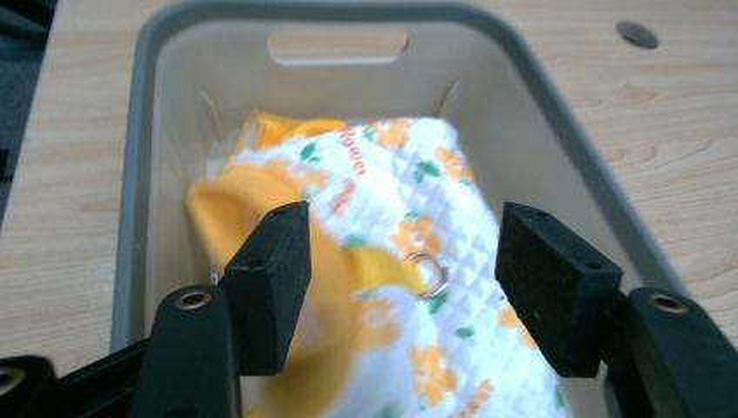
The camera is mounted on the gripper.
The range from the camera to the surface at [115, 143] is 24.0 cm.
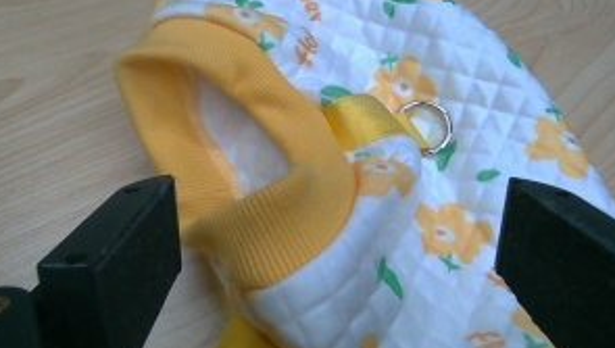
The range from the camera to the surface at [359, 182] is 13.8 cm.
